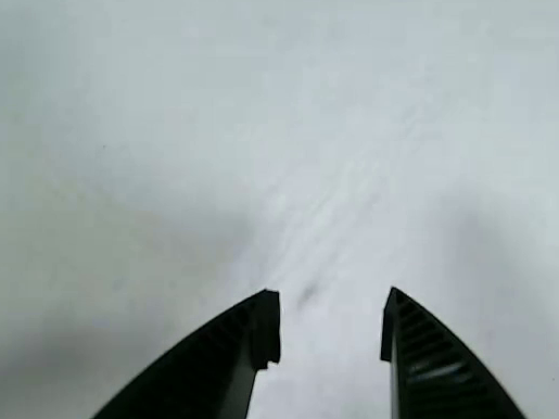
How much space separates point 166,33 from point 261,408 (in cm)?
16.3

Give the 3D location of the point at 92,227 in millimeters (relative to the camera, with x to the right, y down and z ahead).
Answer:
(-67, 7, 179)

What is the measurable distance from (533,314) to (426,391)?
0.141 meters

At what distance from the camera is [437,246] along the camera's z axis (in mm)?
208

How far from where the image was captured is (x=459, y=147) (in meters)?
0.234

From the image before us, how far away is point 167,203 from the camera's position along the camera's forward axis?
0.189m

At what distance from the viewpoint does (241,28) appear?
0.235m

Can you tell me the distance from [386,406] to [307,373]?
0.103 feet

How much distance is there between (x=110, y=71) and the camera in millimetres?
209

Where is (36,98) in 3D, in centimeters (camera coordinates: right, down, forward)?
(-9.4, -4.3, 19.7)

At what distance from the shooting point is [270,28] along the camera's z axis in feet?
0.785

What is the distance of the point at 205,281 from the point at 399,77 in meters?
0.143

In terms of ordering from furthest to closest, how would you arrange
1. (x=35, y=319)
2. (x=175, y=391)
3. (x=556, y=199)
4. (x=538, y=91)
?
(x=538, y=91) → (x=556, y=199) → (x=35, y=319) → (x=175, y=391)

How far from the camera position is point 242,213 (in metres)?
0.194

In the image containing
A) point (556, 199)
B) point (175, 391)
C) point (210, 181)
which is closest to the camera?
point (175, 391)

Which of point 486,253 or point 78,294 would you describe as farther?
point 486,253

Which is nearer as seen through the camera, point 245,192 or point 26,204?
point 26,204

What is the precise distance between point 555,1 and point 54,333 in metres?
0.329

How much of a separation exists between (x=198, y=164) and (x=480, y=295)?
0.129 meters

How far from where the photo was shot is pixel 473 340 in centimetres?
19.3

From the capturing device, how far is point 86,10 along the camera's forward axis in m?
0.220

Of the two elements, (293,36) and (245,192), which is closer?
(245,192)

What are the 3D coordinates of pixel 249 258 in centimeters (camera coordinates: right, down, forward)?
(-1.2, 1.9, 18.7)
